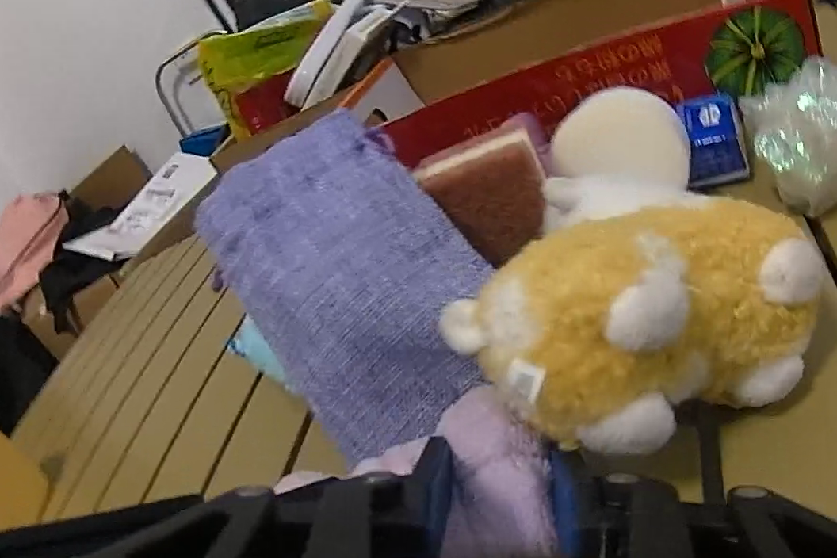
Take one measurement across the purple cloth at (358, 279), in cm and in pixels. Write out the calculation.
Actual size ≈ 8.3 cm
Opposite edges: (269, 345), (445, 216)
Apparent size = √((445 − 269)² + (345 − 216)²) = 218 px
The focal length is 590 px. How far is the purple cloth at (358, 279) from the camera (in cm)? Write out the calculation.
Distance = focal length × actual size ÷ apparent size = 590 × 8.3 ÷ 218 = 22.5 cm
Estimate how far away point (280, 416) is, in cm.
28.3
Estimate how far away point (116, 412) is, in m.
0.389
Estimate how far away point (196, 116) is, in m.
1.232
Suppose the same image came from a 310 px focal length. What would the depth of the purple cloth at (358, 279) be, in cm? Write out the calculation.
Distance = focal length × actual size ÷ apparent size = 310 × 8.3 ÷ 218 = 11.8 cm
